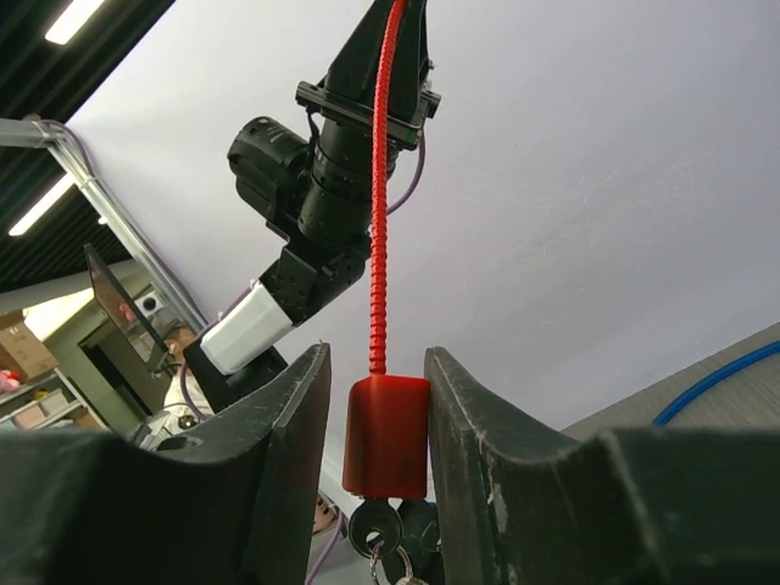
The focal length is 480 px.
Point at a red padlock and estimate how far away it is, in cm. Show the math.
Position in the image: (385, 453)
Opposite edges: (384, 498), (387, 376)
Apparent size = √((387 − 384)² + (498 − 376)²) = 122 px
Actual size ≈ 3.1 cm
Depth = focal length × actual size ÷ apparent size = 480 × 3.1 ÷ 122 = 12.2 cm
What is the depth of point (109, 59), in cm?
257.6
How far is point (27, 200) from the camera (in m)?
3.326
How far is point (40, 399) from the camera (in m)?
3.626
